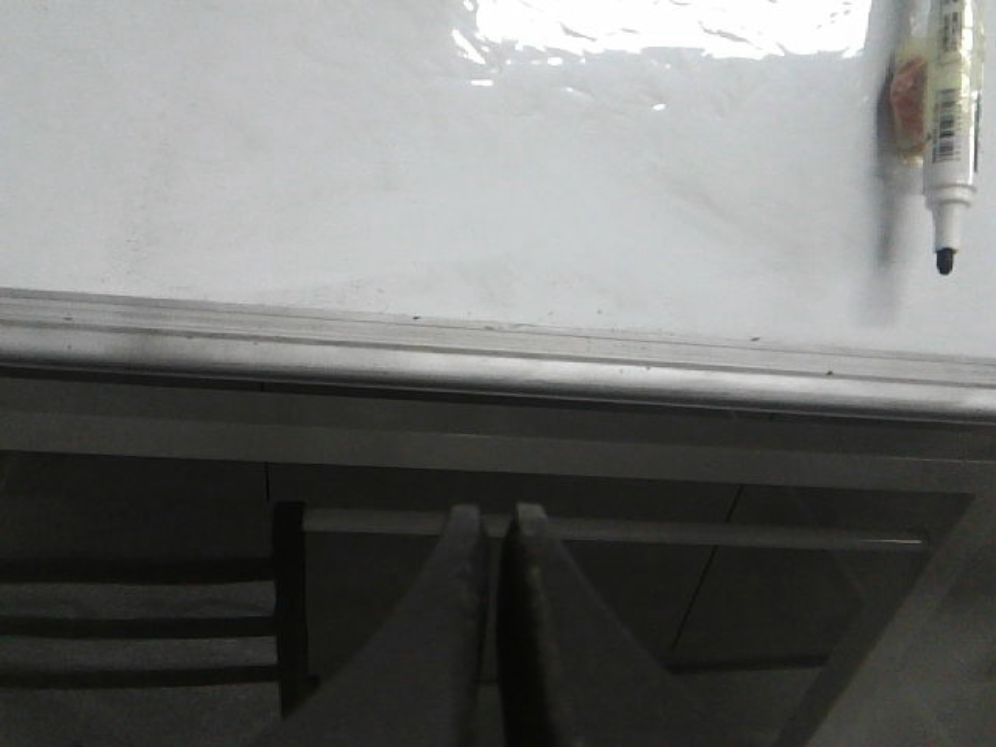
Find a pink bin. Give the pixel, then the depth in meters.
This image doesn't seem to have a pink bin in it.

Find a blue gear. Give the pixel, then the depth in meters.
I can't answer that: there isn't a blue gear in the photo.

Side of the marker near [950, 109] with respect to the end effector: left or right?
Right.

